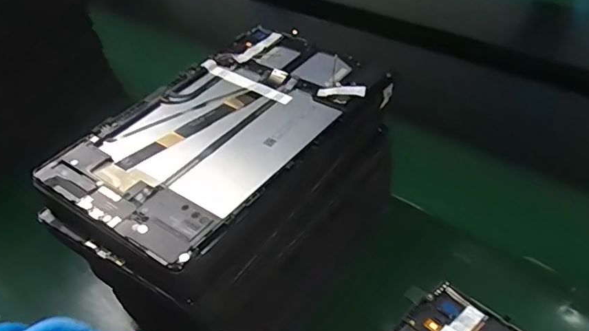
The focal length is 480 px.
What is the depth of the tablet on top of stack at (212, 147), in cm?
34.9
